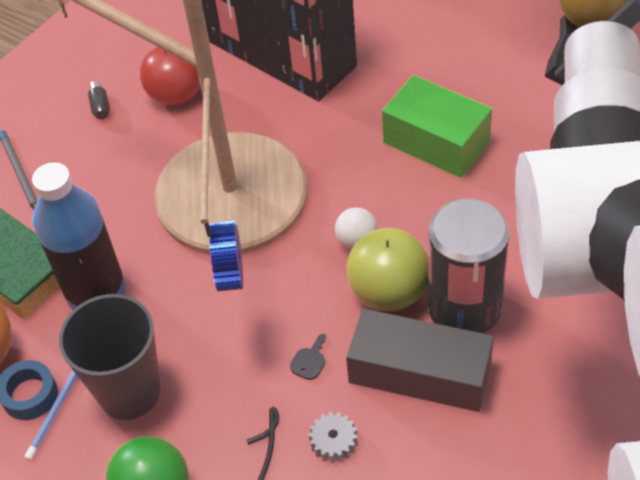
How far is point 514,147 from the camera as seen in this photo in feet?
3.780

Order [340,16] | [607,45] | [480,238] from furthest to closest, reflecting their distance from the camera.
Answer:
[340,16], [480,238], [607,45]

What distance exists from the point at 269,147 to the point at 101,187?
174mm

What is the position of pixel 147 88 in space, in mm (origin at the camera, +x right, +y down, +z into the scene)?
(-178, -157, 1190)

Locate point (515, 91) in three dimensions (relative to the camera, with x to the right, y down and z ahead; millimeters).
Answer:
(204, -155, 1198)

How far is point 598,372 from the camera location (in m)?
0.991

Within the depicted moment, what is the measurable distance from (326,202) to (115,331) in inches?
10.07

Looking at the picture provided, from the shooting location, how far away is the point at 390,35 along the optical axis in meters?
1.262

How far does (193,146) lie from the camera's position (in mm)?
1164

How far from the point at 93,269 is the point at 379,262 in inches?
9.91

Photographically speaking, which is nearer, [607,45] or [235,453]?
[607,45]

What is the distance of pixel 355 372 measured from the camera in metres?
0.983

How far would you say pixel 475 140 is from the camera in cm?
111.9

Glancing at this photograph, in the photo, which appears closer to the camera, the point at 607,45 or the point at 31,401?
the point at 607,45

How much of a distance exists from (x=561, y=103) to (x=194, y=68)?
467mm

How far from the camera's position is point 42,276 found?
105.8cm

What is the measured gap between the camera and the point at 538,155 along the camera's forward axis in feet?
2.562

